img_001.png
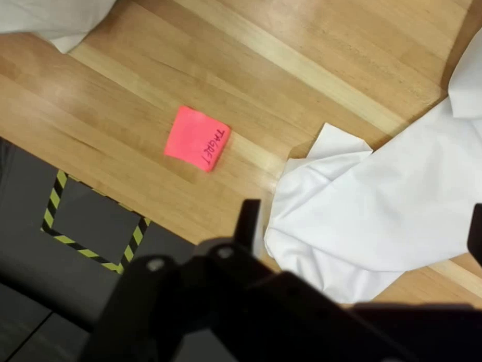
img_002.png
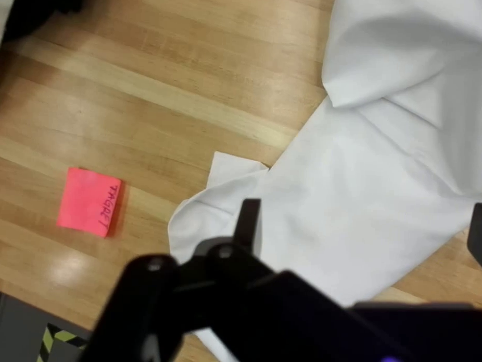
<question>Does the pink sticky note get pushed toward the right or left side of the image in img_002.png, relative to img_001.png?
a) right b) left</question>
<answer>b</answer>
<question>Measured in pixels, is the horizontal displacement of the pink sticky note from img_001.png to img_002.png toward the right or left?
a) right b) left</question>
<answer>b</answer>
